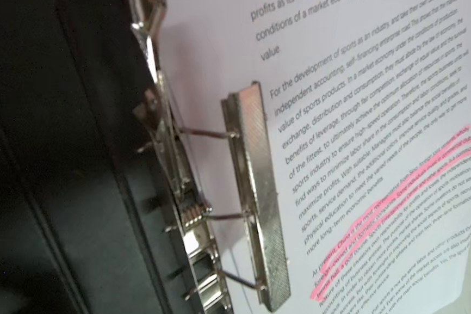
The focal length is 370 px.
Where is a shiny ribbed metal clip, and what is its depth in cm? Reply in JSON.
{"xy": [258, 196], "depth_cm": 10.2}
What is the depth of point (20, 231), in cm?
8.8
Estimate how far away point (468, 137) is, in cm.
25.1
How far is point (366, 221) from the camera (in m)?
0.187
